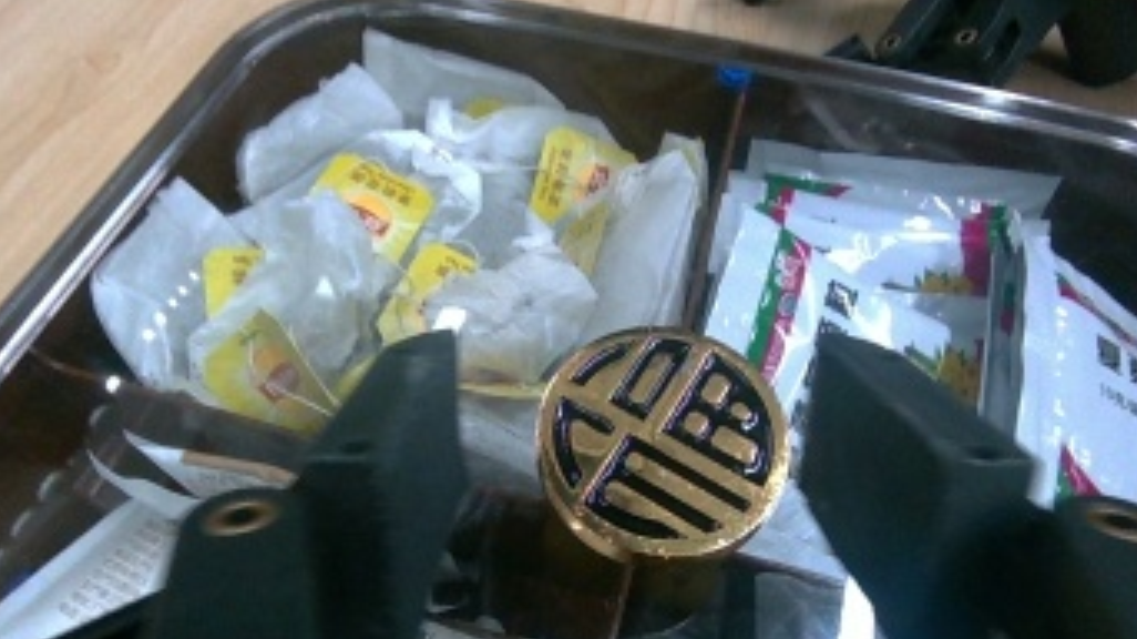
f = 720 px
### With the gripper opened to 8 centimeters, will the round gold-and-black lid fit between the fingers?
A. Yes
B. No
A.

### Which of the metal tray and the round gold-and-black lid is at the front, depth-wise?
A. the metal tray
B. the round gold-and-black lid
B.

